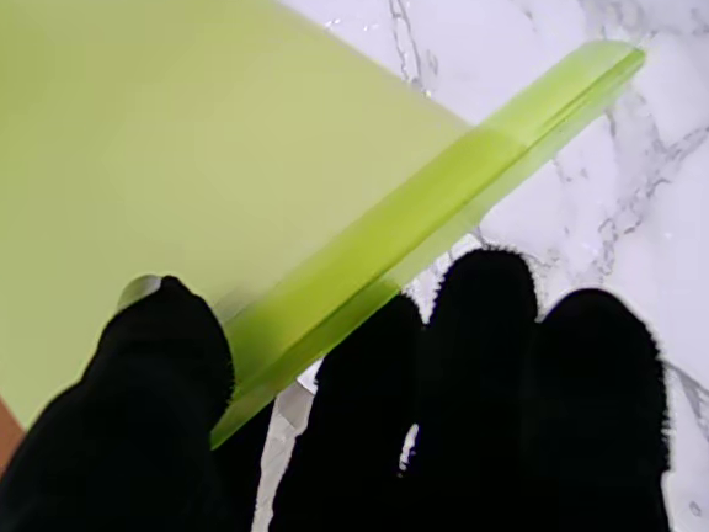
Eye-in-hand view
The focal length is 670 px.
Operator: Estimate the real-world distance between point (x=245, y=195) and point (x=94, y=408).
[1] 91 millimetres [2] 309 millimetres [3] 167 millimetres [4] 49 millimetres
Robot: 1
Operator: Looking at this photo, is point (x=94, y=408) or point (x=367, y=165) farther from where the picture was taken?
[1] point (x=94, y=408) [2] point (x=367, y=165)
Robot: 2
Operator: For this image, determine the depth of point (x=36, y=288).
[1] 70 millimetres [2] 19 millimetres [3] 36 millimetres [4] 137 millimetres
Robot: 4
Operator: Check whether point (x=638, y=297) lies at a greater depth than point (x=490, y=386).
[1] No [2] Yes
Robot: 2
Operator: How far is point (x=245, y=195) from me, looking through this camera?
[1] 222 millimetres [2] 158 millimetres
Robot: 2
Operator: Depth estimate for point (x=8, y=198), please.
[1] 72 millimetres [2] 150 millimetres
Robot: 2
